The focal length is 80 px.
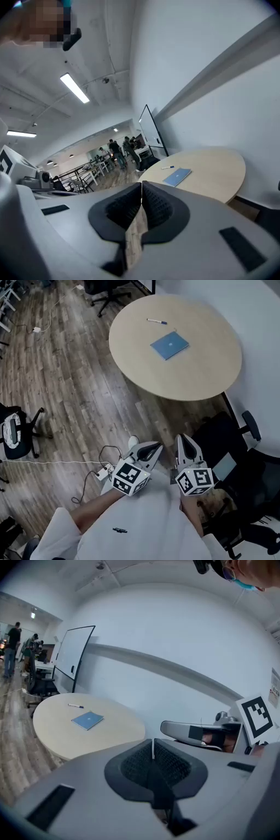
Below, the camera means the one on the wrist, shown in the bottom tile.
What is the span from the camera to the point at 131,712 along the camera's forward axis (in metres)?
1.138

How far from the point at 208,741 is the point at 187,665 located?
0.972m

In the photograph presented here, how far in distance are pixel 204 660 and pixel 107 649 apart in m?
1.534

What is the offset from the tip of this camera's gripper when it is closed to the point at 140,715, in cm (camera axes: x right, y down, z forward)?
(-2.4, 18.7, 110.6)

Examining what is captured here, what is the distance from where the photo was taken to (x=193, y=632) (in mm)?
760

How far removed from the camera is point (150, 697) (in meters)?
1.144

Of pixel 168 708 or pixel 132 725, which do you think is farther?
pixel 168 708

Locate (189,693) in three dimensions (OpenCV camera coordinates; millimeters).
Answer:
(646, -85, 971)

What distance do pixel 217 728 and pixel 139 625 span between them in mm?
1467

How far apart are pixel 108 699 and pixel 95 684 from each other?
460 millimetres

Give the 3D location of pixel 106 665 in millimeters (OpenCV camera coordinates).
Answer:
(-586, -597, 1355)

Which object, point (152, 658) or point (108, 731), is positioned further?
point (152, 658)

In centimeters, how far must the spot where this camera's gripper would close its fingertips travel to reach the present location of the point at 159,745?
1.6

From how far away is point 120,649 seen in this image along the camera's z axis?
113.7 cm

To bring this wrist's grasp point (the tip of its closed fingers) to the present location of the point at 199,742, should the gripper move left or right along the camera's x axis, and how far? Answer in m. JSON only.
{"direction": "right", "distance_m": 0.062}

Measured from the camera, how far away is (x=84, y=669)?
1560mm

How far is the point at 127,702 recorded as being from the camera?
1.265 meters

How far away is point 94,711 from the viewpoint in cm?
79.8

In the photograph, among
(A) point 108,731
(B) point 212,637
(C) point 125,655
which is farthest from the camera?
(C) point 125,655

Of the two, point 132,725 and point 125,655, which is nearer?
point 132,725

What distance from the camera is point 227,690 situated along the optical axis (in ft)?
2.488

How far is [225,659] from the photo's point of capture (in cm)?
65.0

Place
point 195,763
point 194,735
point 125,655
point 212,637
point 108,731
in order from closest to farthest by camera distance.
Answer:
point 195,763
point 194,735
point 108,731
point 212,637
point 125,655

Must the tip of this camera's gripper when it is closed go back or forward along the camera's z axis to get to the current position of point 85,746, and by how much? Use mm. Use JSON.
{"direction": "forward", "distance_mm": 294}

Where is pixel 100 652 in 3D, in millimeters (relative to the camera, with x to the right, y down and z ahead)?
(-773, -894, 1395)

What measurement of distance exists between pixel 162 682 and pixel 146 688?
23.1cm

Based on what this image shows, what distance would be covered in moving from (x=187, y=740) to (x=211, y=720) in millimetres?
1227
